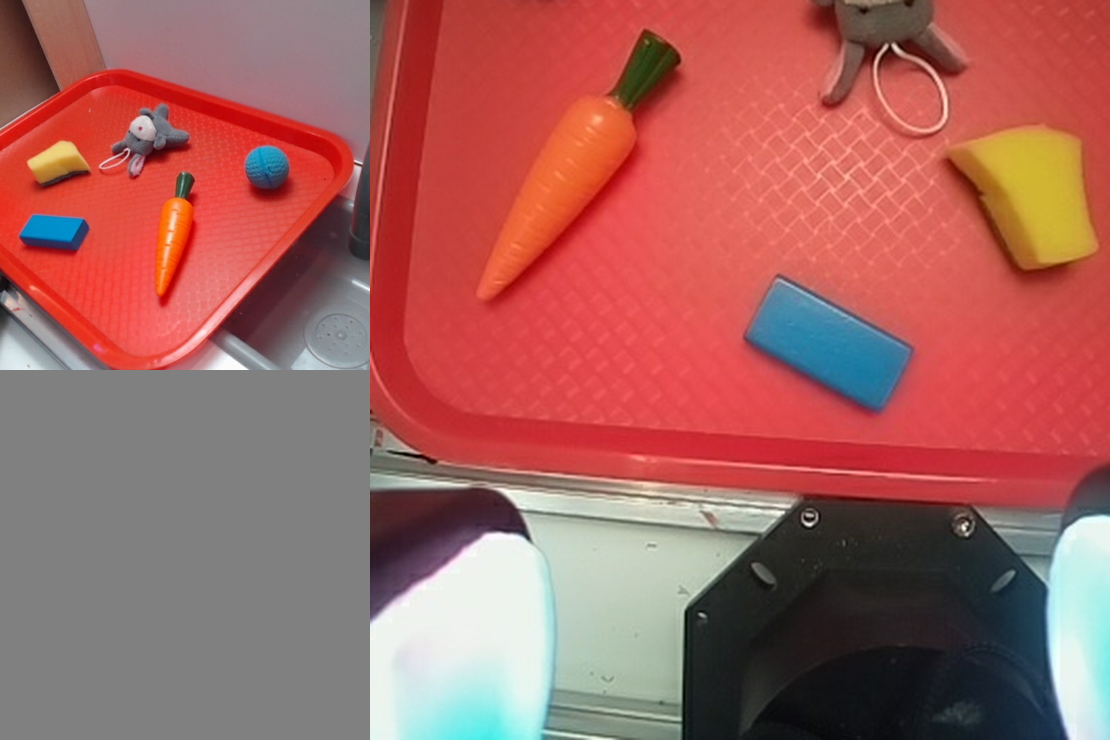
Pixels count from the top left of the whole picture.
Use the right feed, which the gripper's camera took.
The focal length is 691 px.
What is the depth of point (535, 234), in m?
0.274
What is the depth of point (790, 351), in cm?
27.1
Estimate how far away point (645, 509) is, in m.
0.282
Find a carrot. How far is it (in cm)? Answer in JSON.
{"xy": [571, 170], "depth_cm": 26.9}
